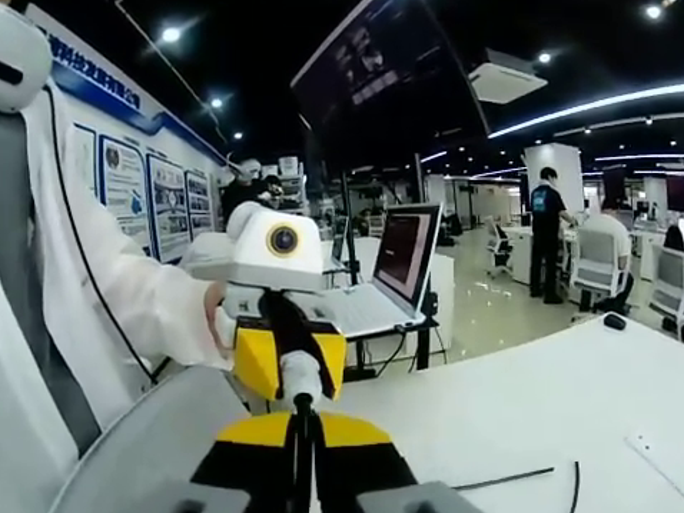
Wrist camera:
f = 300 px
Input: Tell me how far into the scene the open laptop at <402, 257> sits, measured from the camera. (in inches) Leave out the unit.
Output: 29.1
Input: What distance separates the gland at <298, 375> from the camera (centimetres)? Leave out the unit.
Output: 14.5
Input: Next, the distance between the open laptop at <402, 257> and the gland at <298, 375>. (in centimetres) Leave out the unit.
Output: 62.0
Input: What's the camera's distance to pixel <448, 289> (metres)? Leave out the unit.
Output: 2.110
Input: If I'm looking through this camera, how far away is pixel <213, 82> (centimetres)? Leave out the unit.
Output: 277.0
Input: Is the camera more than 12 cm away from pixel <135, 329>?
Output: Yes.
